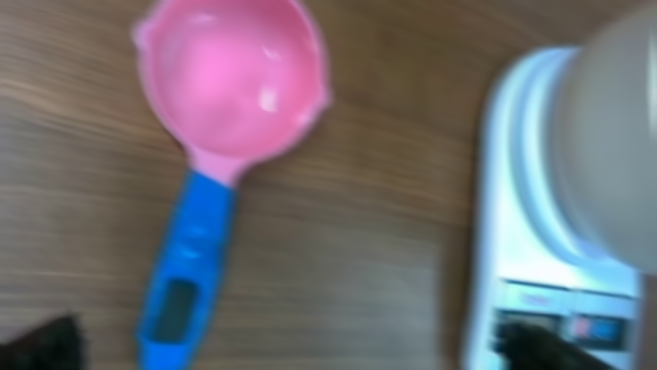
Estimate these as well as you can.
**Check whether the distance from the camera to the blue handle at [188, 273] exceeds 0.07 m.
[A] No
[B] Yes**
[B]

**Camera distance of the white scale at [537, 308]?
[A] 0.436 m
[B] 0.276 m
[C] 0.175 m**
[B]

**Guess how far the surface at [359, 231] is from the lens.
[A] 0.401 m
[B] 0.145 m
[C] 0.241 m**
[C]

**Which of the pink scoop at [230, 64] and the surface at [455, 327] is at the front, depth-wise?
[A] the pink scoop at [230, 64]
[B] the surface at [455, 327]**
[A]

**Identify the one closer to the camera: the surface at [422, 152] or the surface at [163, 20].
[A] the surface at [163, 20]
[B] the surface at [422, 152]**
[A]

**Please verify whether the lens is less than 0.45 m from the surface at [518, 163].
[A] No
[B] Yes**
[B]

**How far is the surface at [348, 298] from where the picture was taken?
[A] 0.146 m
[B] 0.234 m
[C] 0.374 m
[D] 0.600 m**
[B]

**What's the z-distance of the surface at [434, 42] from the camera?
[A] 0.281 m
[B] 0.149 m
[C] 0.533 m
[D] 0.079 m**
[A]

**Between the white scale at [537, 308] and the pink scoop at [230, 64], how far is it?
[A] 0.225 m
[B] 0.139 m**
[A]

